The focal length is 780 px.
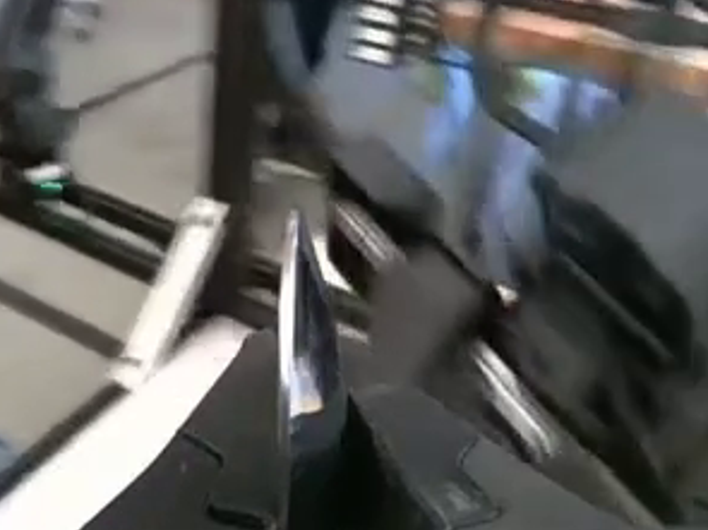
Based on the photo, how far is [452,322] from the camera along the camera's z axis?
0.201 metres

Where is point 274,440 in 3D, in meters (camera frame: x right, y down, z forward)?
(-0.008, 0.017, 0.075)

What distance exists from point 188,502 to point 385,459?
2.0 centimetres

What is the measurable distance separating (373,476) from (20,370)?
1.851 metres

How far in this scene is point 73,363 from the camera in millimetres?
1788

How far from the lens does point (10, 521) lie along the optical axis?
1.451 ft

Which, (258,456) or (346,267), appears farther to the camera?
(346,267)

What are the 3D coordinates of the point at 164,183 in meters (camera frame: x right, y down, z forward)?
(-0.639, -0.274, 2.554)

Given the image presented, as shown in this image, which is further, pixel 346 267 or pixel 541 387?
pixel 346 267

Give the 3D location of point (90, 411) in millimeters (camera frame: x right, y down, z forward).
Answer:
(-184, 102, 524)

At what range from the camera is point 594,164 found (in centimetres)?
16.4

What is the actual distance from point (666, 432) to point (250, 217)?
433 mm

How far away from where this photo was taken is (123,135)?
2.817m

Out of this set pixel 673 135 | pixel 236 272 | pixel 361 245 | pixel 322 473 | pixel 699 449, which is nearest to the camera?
pixel 322 473

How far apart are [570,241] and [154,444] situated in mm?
401

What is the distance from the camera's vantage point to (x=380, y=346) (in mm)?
207

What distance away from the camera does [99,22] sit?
379.3 cm

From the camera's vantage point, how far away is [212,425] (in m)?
0.076

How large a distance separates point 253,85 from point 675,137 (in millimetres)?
394

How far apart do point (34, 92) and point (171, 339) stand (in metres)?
0.261

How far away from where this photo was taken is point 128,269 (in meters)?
0.667

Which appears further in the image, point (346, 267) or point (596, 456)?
point (346, 267)

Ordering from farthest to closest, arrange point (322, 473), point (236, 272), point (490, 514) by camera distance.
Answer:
point (236, 272) → point (322, 473) → point (490, 514)
